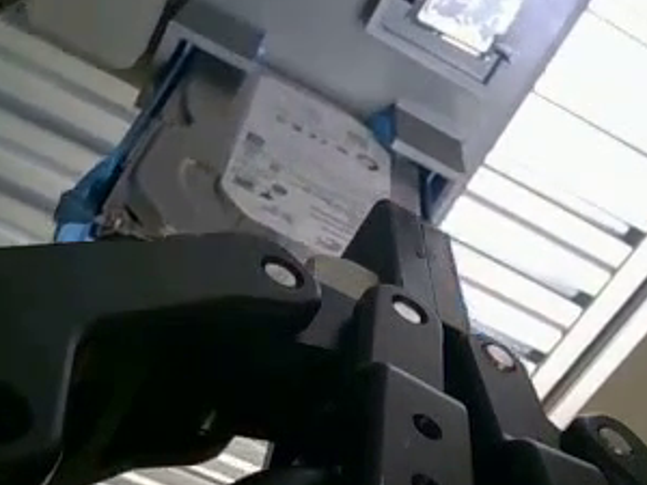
**Compared to the spot at pixel column 333, row 216, how much farther from the lens is the spot at pixel column 389, row 78?**
approximately 7.2 centimetres

**Need the closer of the spot at pixel column 91, row 54 and the spot at pixel column 637, row 274 to the camera.**
the spot at pixel column 91, row 54

**How far does the spot at pixel column 95, row 3 lie from the point of view of this shot?**
approximately 20.8 centimetres

